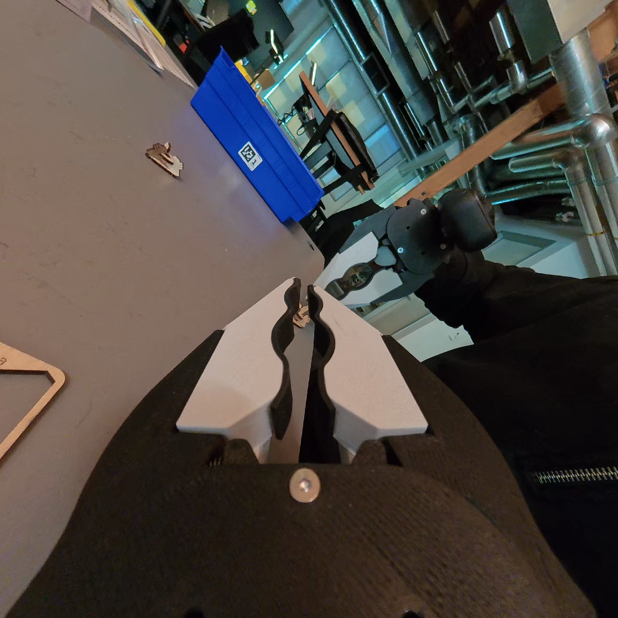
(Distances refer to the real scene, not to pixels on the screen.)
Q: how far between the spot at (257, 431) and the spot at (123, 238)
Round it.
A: approx 16 cm
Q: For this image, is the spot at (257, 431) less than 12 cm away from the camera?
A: Yep
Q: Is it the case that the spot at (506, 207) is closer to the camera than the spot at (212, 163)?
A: Nope
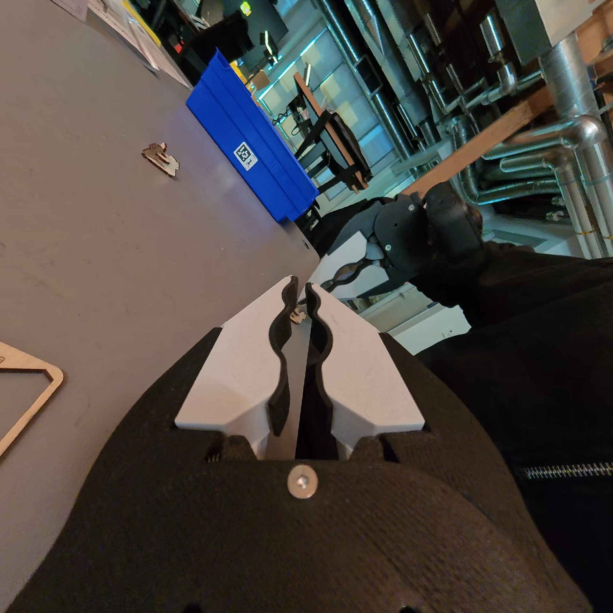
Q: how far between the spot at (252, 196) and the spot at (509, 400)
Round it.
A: approx 49 cm
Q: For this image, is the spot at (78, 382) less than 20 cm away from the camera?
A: Yep
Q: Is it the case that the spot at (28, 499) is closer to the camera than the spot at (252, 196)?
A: Yep
